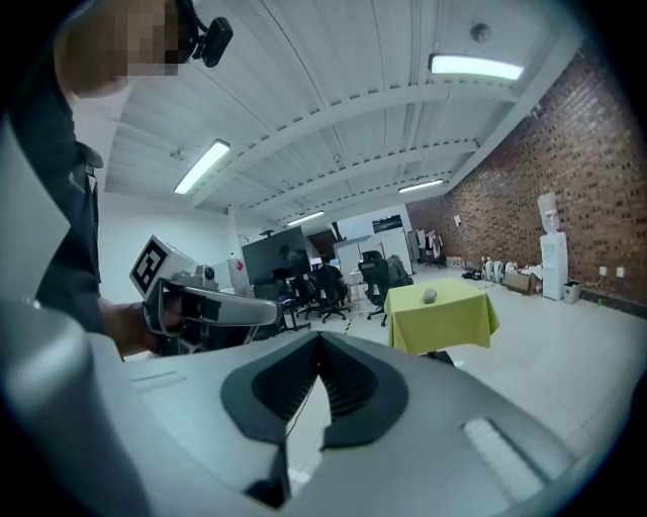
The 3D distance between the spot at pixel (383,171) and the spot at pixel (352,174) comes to 3.1 ft.
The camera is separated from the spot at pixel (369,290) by 7.7 ft.
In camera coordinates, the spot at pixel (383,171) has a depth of 10.5 ft.
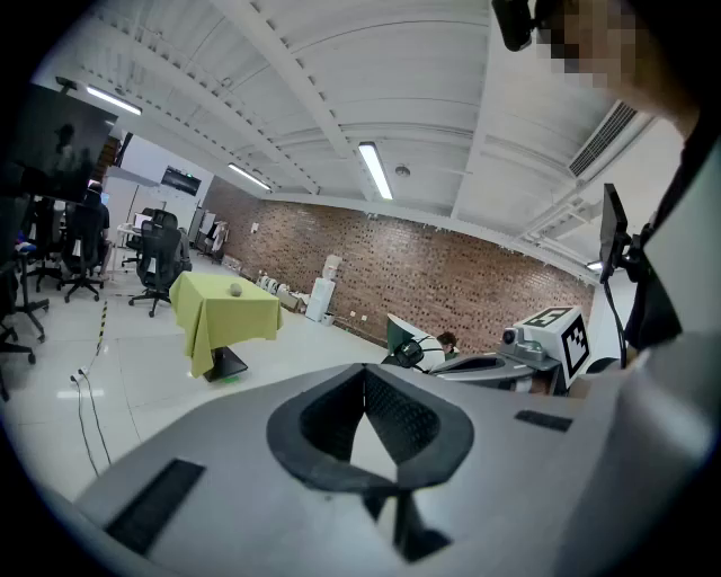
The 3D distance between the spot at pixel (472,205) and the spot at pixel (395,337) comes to 8.4 ft.
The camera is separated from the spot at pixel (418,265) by 9.9 ft.
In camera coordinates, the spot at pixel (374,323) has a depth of 10.5 ft.
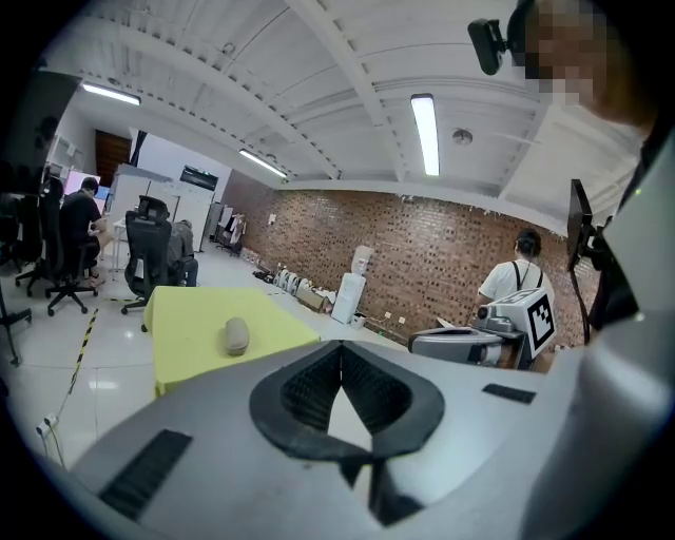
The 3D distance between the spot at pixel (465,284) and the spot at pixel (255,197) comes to 20.9 ft.
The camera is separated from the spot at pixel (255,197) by 16.7 ft.
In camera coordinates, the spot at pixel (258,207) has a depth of 16.0 ft.
